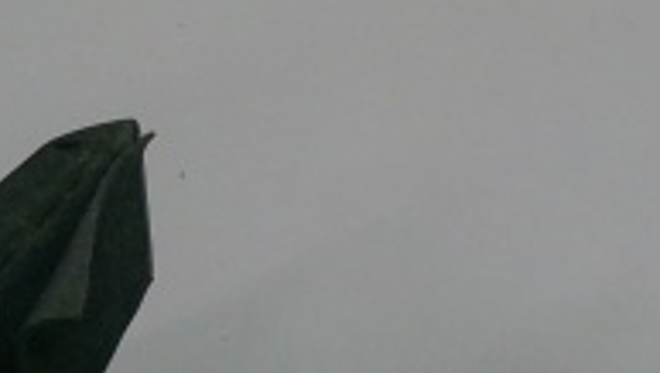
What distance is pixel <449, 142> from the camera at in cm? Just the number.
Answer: 21.7
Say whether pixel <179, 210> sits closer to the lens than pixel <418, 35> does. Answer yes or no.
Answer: yes
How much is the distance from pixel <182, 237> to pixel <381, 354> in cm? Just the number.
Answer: 5.9
